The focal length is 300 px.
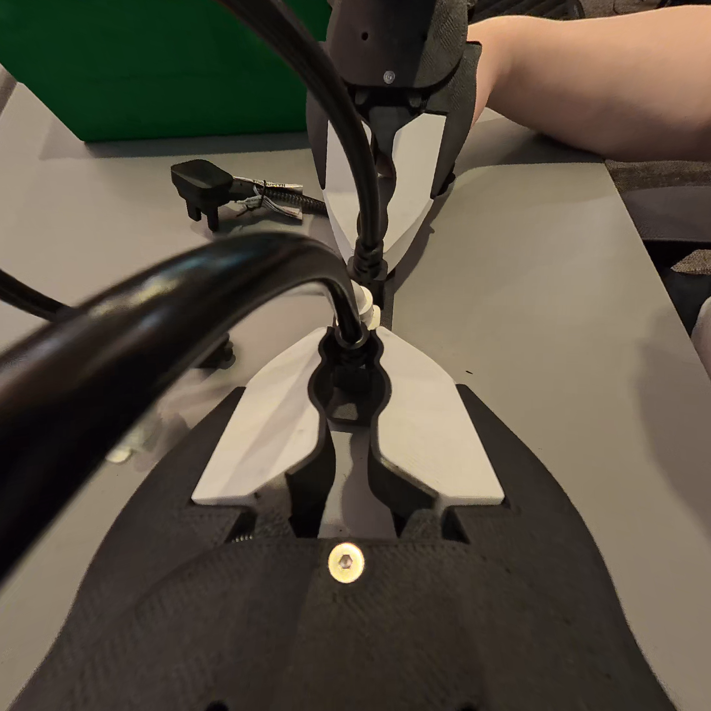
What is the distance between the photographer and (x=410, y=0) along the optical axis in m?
0.147

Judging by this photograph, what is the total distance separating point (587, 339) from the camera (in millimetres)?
212

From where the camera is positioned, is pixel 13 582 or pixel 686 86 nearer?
pixel 13 582

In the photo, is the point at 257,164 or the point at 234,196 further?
the point at 257,164

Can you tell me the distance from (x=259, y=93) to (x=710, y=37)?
33.3 centimetres

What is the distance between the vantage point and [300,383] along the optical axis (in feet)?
0.315

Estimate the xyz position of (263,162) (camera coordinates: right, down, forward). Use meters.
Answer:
(-0.084, -0.178, 0.275)

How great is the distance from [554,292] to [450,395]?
0.191 m

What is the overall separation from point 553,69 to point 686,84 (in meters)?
0.101

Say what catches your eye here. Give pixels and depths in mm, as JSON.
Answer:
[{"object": "white plug", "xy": [367, 307], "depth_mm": 130}, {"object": "black plug", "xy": [346, 404], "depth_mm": 190}, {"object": "green box", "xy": [154, 69], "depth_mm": 229}, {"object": "table", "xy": [519, 307], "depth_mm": 221}]

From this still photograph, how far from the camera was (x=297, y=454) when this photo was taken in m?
0.073

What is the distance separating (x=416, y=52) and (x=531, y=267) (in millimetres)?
159

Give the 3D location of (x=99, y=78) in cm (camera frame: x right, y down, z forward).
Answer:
(-20.0, -21.7, 23.4)

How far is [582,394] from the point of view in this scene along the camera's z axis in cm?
19.8

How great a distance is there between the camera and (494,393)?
199 mm

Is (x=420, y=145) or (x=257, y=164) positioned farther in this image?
(x=257, y=164)

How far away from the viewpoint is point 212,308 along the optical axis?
0.037 m

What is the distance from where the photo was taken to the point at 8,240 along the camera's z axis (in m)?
0.248
